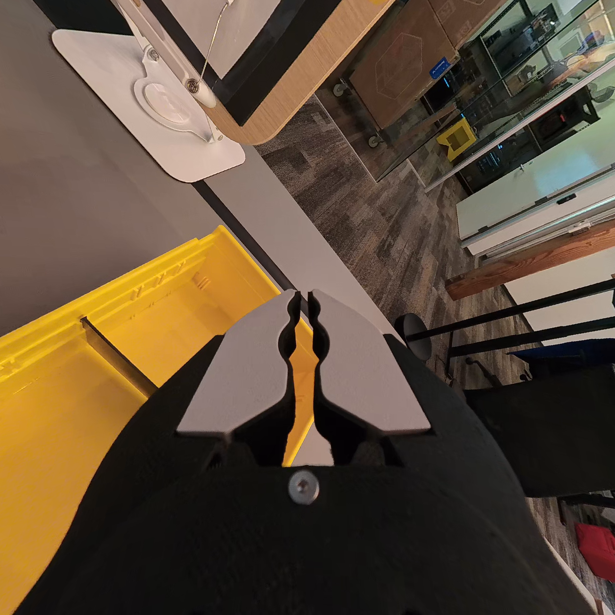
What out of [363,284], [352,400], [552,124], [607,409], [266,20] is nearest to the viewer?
[352,400]

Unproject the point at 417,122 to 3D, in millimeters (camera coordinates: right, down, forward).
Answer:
(1459, -2453, 3421)

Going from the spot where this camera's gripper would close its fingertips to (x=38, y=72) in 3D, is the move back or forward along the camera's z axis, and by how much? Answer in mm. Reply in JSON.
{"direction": "forward", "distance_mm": 153}

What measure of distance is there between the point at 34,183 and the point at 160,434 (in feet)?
1.158

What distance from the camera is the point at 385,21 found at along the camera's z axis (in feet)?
7.369

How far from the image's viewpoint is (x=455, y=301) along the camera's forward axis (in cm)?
284.9

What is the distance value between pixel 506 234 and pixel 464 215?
76.9 centimetres

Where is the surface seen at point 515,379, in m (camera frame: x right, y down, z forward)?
(2.641, 0.910, 3.281)

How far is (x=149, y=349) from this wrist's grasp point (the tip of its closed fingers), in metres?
0.224

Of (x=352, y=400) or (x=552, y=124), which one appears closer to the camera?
(x=352, y=400)

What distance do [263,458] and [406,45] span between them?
10.005ft

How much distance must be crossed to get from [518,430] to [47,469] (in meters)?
1.254

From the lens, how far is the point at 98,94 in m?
0.331

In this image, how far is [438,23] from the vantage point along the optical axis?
1951 mm

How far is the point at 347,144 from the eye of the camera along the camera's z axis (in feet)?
7.957

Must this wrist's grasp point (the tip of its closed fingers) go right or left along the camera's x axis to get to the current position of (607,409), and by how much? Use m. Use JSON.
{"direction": "right", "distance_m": 0.957}

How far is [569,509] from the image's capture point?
296.0 cm

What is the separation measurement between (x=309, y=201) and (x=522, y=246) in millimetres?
3681

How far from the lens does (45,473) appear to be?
0.209 m

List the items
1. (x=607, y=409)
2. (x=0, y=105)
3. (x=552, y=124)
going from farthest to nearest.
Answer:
(x=552, y=124) → (x=607, y=409) → (x=0, y=105)

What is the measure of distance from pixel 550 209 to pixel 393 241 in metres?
2.196

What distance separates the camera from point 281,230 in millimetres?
468

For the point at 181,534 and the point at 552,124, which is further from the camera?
the point at 552,124

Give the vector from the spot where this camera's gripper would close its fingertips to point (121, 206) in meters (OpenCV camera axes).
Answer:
(-0.223, -0.115, 0.166)

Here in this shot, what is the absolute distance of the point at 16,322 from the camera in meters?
0.227

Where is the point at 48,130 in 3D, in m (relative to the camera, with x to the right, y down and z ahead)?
(-0.288, -0.197, 0.287)

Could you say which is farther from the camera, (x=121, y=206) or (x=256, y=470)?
(x=121, y=206)
